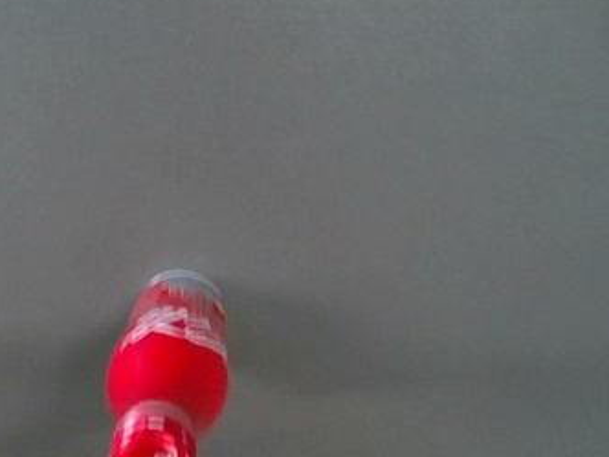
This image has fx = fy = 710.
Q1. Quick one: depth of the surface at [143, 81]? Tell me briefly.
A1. About 0.368 m.

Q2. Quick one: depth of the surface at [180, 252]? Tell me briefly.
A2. About 0.382 m.

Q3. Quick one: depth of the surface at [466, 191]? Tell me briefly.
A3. About 0.401 m.

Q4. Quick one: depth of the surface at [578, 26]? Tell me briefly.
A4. About 0.398 m.

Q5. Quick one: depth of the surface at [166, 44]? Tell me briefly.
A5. About 0.368 m.

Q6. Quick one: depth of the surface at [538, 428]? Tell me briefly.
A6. About 0.426 m.

